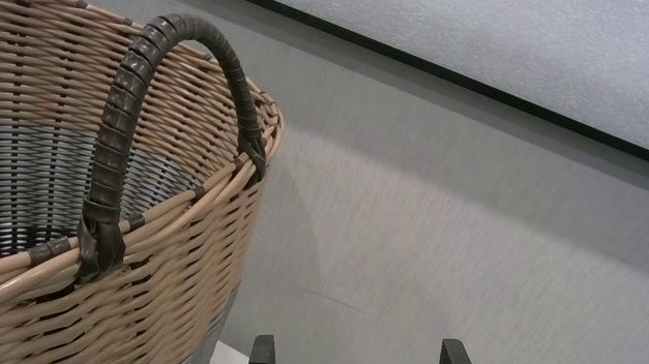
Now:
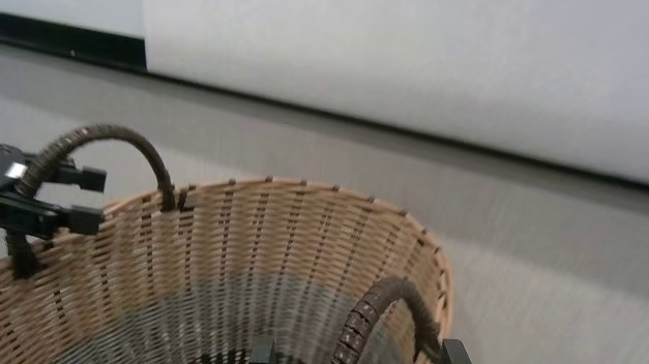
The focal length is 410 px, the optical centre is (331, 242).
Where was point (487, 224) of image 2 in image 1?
[328, 114]
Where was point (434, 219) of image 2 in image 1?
[279, 105]
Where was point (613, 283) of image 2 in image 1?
[431, 177]
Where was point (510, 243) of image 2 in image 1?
[349, 134]
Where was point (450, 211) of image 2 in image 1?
[295, 97]
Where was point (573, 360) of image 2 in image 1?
[395, 252]
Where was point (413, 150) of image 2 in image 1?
[261, 25]
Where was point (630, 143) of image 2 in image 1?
[453, 36]
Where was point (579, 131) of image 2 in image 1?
[413, 19]
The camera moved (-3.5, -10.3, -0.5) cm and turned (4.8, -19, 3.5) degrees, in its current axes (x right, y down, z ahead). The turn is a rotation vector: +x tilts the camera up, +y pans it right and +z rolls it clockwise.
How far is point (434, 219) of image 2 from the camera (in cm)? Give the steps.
Same point in image 1: (279, 105)
Lens distortion: small
Corrected for the turn = (279, 105) rotated by (-4.8, 19, -3.5) degrees = (409, 141)
Disparity in y = 141 - 219 = -78 px
Pixels from centre = 141 - 242 = -101 px
Depth = (focal length * move down - pixels from centre * move ahead) / disparity = (410 * (-10.3) - (-101) * (-0.5)) / (-78) = (-4223 - 50.5) / (-78) = -4273.5 / (-78) = 54.8 cm
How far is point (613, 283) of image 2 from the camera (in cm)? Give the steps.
Same point in image 1: (431, 177)
Lens distortion: small
Corrected for the turn = (431, 177) rotated by (-4.8, 19, -3.5) degrees = (588, 194)
Disparity in y = 194 - 283 = -89 px
Pixels from centre = 194 - 242 = -48 px
Depth = (focal length * move down - pixels from centre * move ahead) / disparity = (410 * (-10.3) - (-48) * (-0.5)) / (-89) = (-4223 - 24) / (-89) = -4247 / (-89) = 47.7 cm
